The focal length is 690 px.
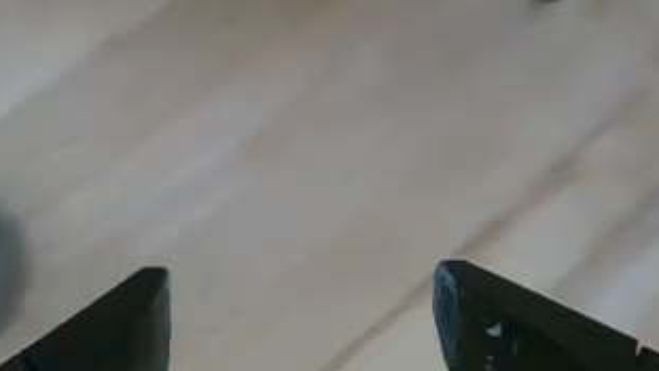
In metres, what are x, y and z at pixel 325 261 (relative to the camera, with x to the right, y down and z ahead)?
(-0.003, 0.038, 0.345)

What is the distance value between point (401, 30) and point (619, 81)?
133mm

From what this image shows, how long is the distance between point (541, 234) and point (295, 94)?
0.503 feet

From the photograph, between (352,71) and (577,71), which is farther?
(577,71)

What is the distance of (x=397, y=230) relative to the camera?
35.9 cm

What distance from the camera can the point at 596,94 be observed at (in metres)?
0.40

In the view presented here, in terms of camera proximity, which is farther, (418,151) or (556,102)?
(556,102)

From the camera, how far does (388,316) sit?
35.4 cm

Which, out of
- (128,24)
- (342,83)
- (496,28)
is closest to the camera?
(128,24)

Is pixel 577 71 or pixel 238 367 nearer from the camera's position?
pixel 238 367

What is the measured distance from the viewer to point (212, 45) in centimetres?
33.4

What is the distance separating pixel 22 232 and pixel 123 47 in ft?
0.33

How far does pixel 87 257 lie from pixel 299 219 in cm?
10.4

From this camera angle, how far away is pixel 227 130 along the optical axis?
1.094ft

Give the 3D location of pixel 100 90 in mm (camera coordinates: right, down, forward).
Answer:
(-109, -45, 314)

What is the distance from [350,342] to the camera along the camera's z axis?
347 mm

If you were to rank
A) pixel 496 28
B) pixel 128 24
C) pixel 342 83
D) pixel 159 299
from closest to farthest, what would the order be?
pixel 159 299, pixel 128 24, pixel 342 83, pixel 496 28

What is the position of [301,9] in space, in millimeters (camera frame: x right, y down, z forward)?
(-15, -90, 350)

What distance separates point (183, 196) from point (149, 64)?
0.216 ft

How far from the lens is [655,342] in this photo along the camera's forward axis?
40.5cm

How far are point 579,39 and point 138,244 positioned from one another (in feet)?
0.88

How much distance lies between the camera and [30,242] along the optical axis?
0.30 meters

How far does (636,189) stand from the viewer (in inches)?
16.05
